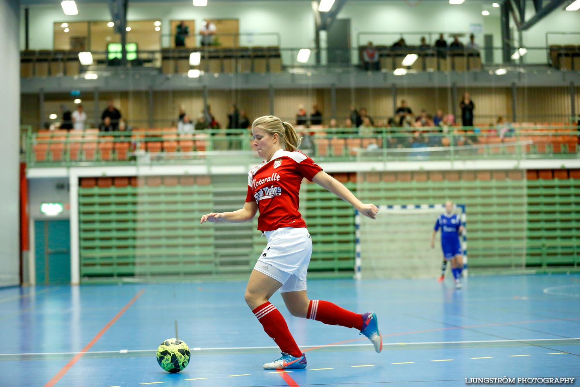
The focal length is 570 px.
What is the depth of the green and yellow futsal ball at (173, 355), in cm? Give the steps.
Opposite edges: (173, 338), (173, 373)
Physical size ≈ 29.3 cm
Size in the image = 373 − 338 = 35 px
Depth = focal length × physical size ÷ size in the image = 570 × 29.3 ÷ 35 = 477.2 cm
